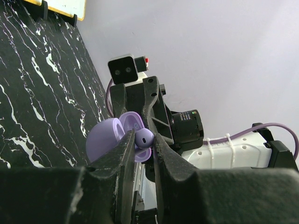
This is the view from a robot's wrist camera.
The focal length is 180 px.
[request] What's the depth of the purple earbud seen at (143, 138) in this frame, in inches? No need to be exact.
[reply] Roughly 5 inches
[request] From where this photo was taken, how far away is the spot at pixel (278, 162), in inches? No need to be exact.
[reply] Roughly 13 inches
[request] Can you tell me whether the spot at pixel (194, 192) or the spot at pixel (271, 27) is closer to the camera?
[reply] The spot at pixel (194, 192)
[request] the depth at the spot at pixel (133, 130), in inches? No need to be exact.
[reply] Roughly 6 inches
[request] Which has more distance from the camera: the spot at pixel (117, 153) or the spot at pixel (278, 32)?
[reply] The spot at pixel (278, 32)
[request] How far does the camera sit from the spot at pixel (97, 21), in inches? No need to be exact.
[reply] Roughly 23 inches
